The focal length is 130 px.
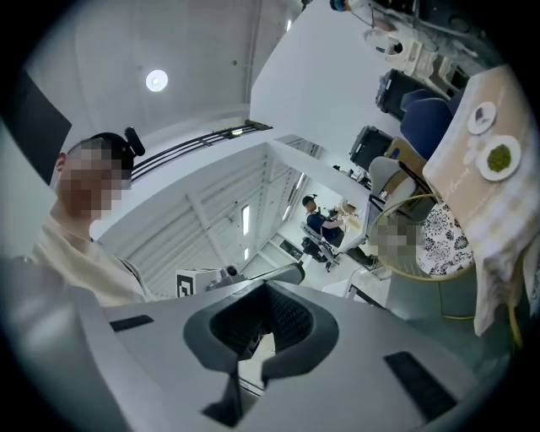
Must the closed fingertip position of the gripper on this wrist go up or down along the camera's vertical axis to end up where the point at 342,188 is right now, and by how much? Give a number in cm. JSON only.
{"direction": "up", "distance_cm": 49.5}

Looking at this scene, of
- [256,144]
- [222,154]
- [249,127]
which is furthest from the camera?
[249,127]

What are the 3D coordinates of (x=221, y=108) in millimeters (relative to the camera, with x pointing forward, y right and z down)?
(2976, -1340, -3254)

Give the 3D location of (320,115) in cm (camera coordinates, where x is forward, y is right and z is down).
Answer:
(195.2, 102.4, -197.7)

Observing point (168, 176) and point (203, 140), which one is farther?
point (203, 140)

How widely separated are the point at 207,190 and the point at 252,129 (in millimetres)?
2057

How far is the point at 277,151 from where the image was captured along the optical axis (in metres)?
2.16

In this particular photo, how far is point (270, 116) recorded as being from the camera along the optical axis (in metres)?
2.59

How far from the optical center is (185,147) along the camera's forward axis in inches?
76.98

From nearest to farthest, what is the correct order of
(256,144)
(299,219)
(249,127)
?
1. (256,144)
2. (249,127)
3. (299,219)

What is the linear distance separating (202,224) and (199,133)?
2319 millimetres

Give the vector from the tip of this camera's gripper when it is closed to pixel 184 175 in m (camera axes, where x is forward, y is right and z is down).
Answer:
(1.344, -1.065, -0.603)

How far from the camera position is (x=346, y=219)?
1331 millimetres

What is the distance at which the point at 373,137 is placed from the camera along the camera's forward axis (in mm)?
1179

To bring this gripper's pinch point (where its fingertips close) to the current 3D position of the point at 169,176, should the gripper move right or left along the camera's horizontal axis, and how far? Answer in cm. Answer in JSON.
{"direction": "left", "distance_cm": 126.2}

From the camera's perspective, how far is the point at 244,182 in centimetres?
267.4

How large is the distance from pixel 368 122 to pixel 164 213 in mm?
3510

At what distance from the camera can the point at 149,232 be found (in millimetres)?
1481

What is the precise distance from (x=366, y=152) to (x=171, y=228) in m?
3.10

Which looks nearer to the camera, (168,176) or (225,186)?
(168,176)

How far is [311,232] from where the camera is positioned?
213.3cm

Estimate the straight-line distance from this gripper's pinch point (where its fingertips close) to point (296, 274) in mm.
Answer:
60

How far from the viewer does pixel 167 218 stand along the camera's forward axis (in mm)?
1643

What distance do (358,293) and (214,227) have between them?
2.70 m

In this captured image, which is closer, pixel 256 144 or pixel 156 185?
pixel 156 185

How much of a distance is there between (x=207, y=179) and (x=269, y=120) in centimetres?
219.7

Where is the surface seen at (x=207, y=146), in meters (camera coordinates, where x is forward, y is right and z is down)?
(2.111, -1.114, -1.362)
